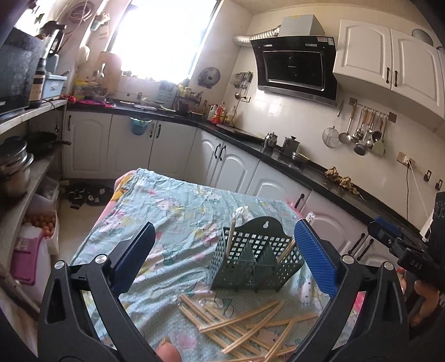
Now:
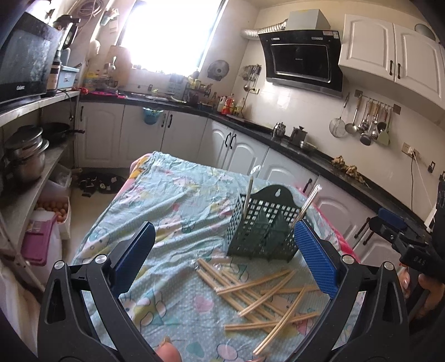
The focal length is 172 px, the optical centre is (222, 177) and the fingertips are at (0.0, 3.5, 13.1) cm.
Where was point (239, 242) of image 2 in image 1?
[223, 275]
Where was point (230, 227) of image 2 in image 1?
[215, 258]
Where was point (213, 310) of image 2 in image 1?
[196, 347]
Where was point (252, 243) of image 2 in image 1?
[238, 277]
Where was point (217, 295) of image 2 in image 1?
[200, 332]
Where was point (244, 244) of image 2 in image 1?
[229, 277]
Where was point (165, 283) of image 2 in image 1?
[146, 321]
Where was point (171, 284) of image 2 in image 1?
[153, 322]
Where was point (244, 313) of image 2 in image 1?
[228, 350]
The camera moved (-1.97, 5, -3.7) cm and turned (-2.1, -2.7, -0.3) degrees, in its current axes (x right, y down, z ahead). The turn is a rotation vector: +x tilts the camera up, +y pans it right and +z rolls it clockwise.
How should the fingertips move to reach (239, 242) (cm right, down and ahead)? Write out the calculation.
Same point in image 1: (223, 275)
Lens distortion: too large to triangulate
Estimated depth ≈ 33.3 cm
Right of the camera ≈ 3.4 cm
Down from the camera ≈ 13.3 cm
Offset = (right, down, depth) - fingertips = (3.4, 13.3, 33.3) - (0.0, 3.5, 13.1) = (3.4, 9.8, 20.2) cm
Between the fingers? no
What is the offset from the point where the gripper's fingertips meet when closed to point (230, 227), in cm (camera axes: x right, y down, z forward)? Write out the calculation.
Same point in image 1: (215, 258)
Lens distortion: too large to triangulate
Estimated depth ≈ 37.0 cm
Right of the camera ≈ 1.7 cm
Down from the camera ≈ 11.2 cm
Offset = (right, down, depth) - fingertips = (1.7, 11.2, 37.0) - (0.0, 3.5, 13.1) = (1.7, 7.7, 23.9) cm
Between the fingers? no
